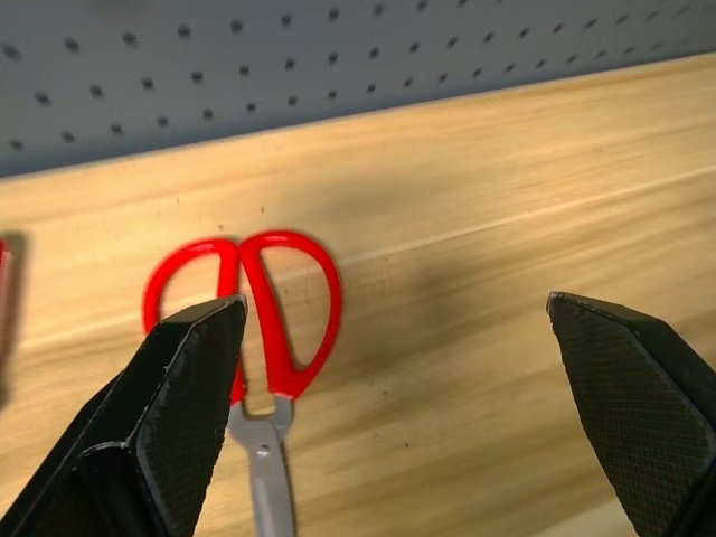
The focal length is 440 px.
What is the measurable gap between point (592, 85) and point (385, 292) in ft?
0.79

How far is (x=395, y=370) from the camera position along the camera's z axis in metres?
0.20

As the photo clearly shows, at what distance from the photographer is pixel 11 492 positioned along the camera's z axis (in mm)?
167

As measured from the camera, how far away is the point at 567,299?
3.71 inches

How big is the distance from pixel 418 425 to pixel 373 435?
0.81 inches

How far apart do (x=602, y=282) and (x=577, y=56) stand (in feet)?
0.55

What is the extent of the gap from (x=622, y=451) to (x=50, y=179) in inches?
11.54

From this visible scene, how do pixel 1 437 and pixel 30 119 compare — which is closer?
pixel 1 437

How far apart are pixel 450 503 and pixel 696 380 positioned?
0.14m

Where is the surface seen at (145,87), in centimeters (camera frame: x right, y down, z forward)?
(-11.1, -9.5, 22.9)

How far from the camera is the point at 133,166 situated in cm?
25.7

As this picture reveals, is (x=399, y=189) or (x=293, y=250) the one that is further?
(x=399, y=189)

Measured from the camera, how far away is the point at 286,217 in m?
0.24

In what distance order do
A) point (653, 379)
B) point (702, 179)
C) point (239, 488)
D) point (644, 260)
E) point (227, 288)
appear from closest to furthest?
point (653, 379) → point (239, 488) → point (227, 288) → point (644, 260) → point (702, 179)

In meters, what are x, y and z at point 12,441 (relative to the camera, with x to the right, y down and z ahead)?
(-0.140, 0.071, 0.176)

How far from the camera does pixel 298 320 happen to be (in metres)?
0.21

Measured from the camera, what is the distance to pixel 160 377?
2.59 inches

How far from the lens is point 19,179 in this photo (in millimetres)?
247

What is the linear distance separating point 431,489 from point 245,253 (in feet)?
0.46

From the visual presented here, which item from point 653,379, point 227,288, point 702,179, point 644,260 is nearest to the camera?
point 653,379

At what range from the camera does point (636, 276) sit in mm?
236

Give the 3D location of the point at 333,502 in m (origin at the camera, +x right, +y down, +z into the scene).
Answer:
(-0.009, 0.093, 0.172)
